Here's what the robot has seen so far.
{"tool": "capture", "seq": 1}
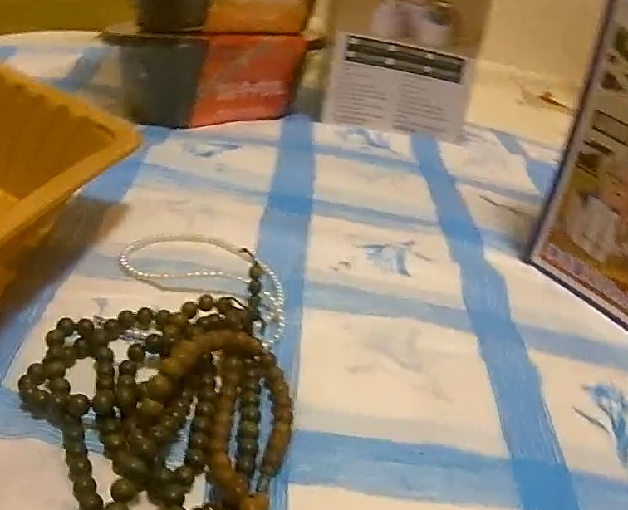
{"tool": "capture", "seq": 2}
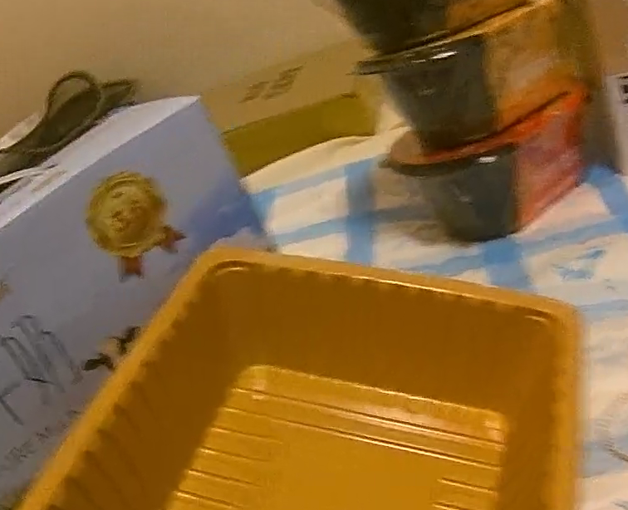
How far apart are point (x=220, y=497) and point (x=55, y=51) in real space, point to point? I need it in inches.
Around 43.4 inches.
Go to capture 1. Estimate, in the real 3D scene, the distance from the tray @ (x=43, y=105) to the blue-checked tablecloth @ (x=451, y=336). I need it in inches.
Around 10.0 inches.
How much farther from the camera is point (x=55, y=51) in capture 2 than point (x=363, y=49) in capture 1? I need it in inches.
23.1 inches.
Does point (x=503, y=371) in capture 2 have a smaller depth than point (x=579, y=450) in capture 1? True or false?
False.
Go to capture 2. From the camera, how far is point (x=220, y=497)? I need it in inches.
Around 11.5 inches.
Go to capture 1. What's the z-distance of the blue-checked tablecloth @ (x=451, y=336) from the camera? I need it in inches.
Around 11.9 inches.
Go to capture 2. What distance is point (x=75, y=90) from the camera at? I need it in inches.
Around 43.5 inches.
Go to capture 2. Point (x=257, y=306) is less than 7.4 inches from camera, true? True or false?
False.
